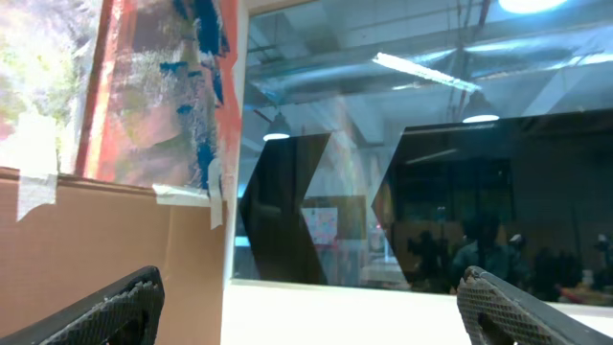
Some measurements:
Question: How far does the camera sit from pixel <391, 208>?
Answer: 31.3 inches.

Question: What's the camera depth reading for pixel <184, 152>?
Answer: 29.8 inches.

Question: What's the z-distance of pixel <290, 250> from the camera?
Answer: 34.1 inches.

Question: What's the depth to pixel <192, 229>?
Answer: 30.2 inches.

Question: Quick one: depth of pixel <515, 157>?
Answer: 28.6 inches.

